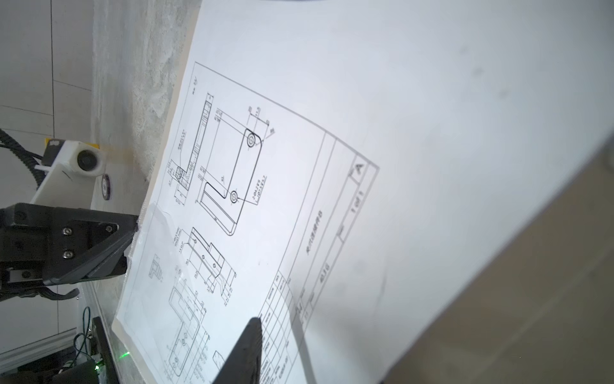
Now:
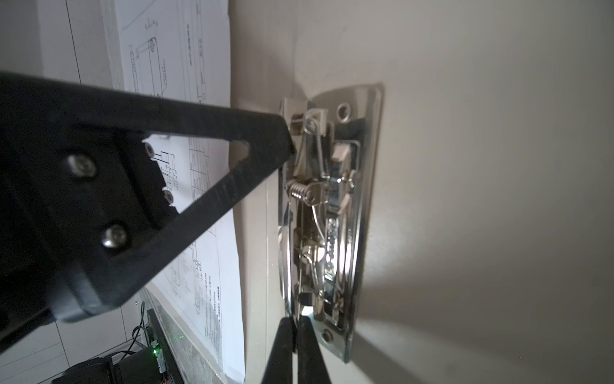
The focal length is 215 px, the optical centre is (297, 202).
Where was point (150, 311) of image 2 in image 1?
[96, 319]
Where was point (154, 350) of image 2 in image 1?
[97, 366]
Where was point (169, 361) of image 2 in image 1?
[116, 379]
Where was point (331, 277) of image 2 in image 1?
out of view
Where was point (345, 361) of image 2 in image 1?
out of view
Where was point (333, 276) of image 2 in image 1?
out of view
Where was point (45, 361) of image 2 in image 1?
out of view
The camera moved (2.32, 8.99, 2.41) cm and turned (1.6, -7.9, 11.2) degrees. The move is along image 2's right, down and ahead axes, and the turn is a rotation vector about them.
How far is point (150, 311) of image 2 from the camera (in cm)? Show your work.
In image 1: (96, 319)
Lens distortion: small, but non-square pixels can throw off triangulation
Estimated depth ≈ 45.8 cm
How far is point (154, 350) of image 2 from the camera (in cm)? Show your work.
In image 1: (97, 366)
Lens distortion: small, but non-square pixels can throw off triangulation
Estimated depth ≈ 39.6 cm
